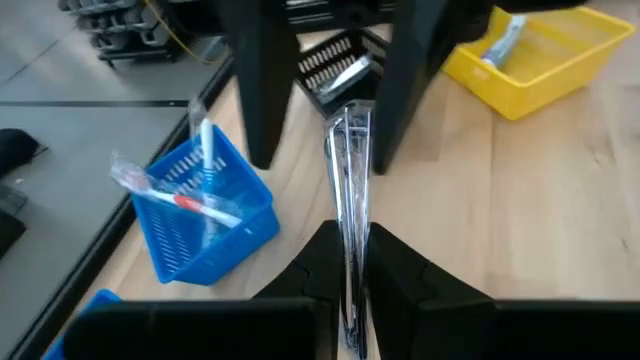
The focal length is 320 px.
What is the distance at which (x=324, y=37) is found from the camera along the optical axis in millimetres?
522

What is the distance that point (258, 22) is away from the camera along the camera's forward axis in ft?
0.370

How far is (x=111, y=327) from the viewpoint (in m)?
0.035

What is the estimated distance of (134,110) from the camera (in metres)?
2.514

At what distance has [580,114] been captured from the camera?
0.300m

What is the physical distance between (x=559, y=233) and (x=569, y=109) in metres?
0.137

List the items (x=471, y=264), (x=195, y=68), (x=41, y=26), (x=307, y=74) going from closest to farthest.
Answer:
(x=471, y=264), (x=307, y=74), (x=195, y=68), (x=41, y=26)

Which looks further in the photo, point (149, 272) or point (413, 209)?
point (149, 272)

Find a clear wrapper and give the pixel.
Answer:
(350, 150)

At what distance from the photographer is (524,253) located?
24.4 centimetres

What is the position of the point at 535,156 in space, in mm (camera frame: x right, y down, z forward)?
(191, -24, 289)

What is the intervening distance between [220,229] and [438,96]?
27.8 cm

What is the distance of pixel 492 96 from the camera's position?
1.033ft

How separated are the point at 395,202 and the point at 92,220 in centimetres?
209.2

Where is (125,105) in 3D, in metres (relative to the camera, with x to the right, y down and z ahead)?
(-1.595, -0.629, 2.600)

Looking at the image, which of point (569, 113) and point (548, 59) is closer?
point (569, 113)

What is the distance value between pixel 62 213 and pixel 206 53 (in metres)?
1.612

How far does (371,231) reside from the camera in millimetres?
96
